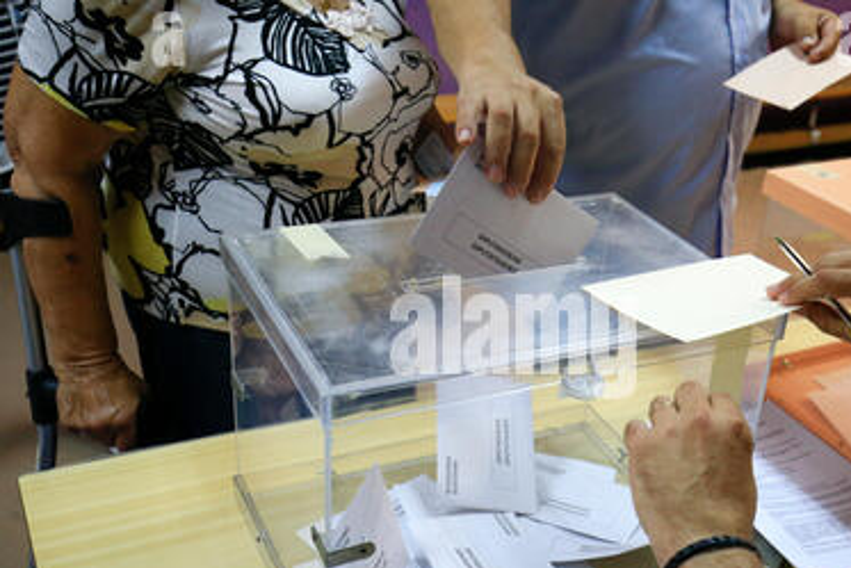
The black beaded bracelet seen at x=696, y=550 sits 1.10 m from the camera.
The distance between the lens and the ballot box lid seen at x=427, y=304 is 1.22 m.
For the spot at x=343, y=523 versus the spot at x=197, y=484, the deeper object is the spot at x=197, y=484.
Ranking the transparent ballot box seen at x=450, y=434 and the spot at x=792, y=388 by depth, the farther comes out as the spot at x=792, y=388.
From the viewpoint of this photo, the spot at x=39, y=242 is 1.41 m away.
